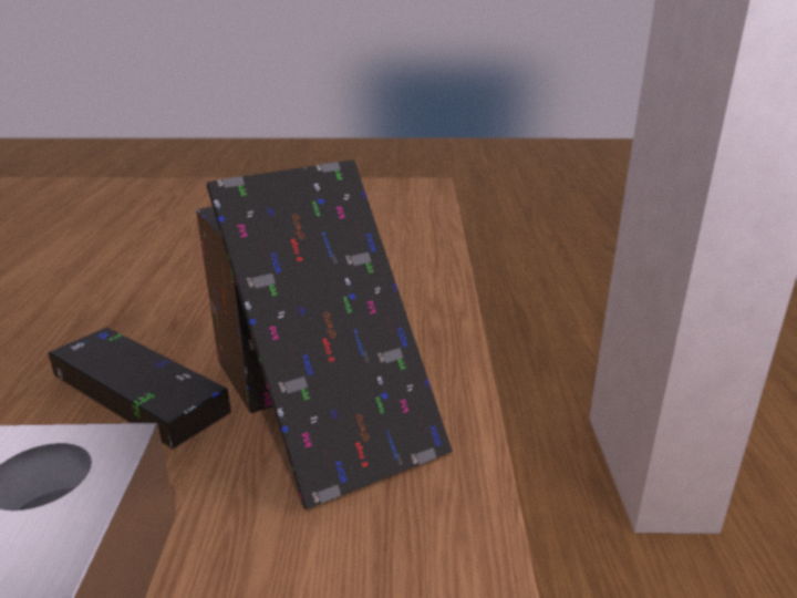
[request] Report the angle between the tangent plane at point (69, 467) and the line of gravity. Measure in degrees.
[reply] 0 degrees
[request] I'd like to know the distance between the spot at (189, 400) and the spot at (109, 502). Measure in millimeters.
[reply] 157mm
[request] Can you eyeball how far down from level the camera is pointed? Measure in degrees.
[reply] 27 degrees
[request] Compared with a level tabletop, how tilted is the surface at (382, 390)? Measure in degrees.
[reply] 51 degrees
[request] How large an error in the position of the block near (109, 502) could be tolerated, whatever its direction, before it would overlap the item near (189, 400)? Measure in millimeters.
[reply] 61mm
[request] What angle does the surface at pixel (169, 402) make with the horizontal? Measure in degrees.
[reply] 0 degrees
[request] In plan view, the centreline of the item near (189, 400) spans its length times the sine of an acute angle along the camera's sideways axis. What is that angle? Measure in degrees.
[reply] 53 degrees
